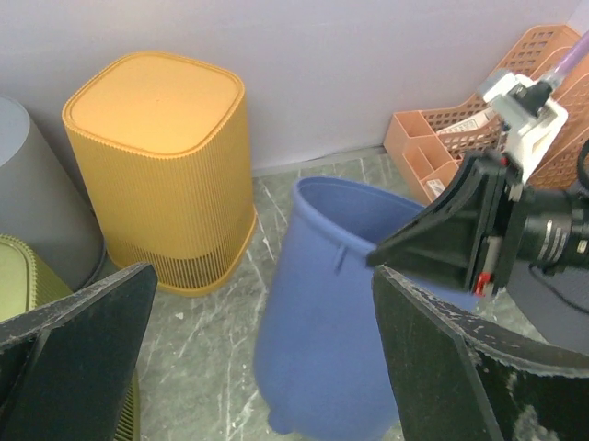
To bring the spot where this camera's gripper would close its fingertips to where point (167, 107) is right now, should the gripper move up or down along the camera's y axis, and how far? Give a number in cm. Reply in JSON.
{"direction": "up", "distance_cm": 16.5}

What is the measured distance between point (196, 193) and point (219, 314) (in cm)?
24.3

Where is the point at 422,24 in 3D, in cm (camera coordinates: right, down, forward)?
(23.3, -35.7, 73.0)

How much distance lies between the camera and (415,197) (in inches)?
33.49

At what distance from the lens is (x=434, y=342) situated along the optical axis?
9.0 centimetres

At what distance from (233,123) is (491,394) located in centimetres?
49.5

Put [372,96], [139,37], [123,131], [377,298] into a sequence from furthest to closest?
[372,96]
[139,37]
[123,131]
[377,298]

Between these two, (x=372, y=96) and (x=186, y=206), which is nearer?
(x=186, y=206)

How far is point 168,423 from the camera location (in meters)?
0.549

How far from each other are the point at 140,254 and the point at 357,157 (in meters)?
0.532

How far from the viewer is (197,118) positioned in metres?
0.496

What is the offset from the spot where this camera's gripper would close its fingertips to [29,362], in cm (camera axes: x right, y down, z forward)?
(-3.8, 0.8, -7.7)

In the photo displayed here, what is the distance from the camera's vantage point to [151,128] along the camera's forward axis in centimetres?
47.8

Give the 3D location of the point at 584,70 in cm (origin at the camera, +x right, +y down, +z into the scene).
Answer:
(55.5, -28.8, 77.7)

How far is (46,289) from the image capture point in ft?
1.189

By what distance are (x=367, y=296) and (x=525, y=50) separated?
75.9 centimetres

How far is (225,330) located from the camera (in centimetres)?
64.0

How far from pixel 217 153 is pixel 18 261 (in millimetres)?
249

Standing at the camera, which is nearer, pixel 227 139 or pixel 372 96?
pixel 227 139

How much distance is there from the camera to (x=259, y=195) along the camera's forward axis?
822 mm

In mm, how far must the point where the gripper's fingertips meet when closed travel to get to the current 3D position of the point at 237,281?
562

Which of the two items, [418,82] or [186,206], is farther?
[418,82]

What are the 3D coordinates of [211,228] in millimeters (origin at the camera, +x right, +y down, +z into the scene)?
(-122, 12, 577)

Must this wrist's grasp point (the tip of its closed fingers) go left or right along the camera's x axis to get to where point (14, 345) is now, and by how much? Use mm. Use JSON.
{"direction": "left", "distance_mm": 38}

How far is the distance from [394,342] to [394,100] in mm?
818

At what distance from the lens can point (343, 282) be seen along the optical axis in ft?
1.150

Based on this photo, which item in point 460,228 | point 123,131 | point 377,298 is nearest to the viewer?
point 377,298
